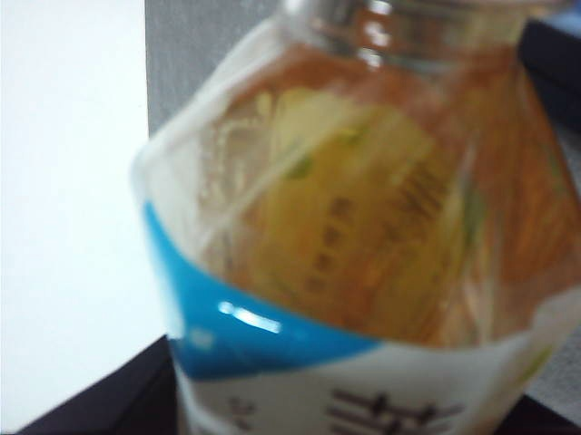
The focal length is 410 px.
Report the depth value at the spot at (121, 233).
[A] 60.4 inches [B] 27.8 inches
[B] 27.8 inches

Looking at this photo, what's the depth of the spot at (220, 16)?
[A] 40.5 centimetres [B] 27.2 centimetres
[A] 40.5 centimetres

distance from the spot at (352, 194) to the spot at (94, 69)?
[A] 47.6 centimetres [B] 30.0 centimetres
[A] 47.6 centimetres

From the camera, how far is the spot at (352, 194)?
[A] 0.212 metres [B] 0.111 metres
[A] 0.212 metres

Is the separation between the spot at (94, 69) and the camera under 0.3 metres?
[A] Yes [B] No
[B] No

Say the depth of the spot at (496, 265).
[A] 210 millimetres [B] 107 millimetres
[A] 210 millimetres

